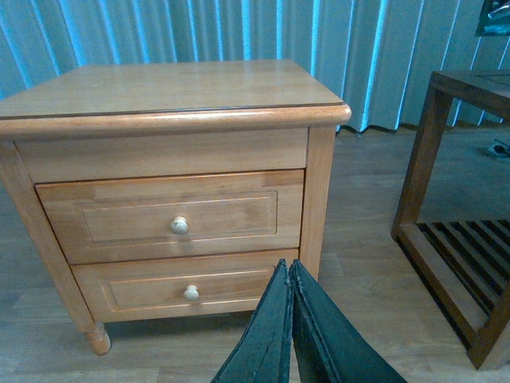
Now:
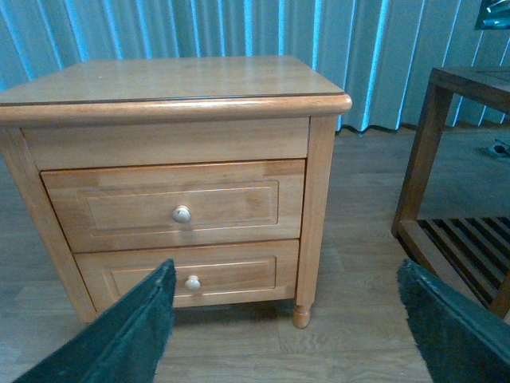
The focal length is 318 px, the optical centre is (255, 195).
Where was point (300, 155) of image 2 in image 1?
[298, 166]
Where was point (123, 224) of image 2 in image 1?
[120, 236]
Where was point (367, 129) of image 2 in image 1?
[367, 129]
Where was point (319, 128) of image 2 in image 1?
[318, 139]
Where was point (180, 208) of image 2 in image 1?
[178, 220]
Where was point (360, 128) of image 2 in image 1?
[359, 129]
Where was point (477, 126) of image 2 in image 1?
[477, 126]
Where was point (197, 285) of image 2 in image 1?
[195, 295]
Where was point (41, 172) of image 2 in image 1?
[35, 185]
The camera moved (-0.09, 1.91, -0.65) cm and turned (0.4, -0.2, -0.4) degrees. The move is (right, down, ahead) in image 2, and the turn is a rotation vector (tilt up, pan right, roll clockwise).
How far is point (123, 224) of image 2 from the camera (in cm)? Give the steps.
In image 1: (120, 236)
Lens distortion: small
Corrected for the turn = (120, 236) rotated by (-0.4, 0.2, 0.4) degrees = (121, 237)
Disparity in y = 237 - 224 = 13 px
Pixels from centre = 237 - 195 = 42 px
Depth = (focal length * move down - pixels from centre * move ahead) / disparity = (318 * 1.91 - 42 * (-0.65)) / 13 = (607.38 - (-27.3)) / 13 = 634.68 / 13 = 48.8 cm
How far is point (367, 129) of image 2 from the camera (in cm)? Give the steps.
In image 1: (367, 129)
Lens distortion: small
Corrected for the turn = (367, 129) rotated by (-0.4, 0.2, 0.4) degrees = (369, 132)
Disparity in y = 132 - 129 = 3 px, too small to triangulate
Depth by eye ~ 170.7 cm
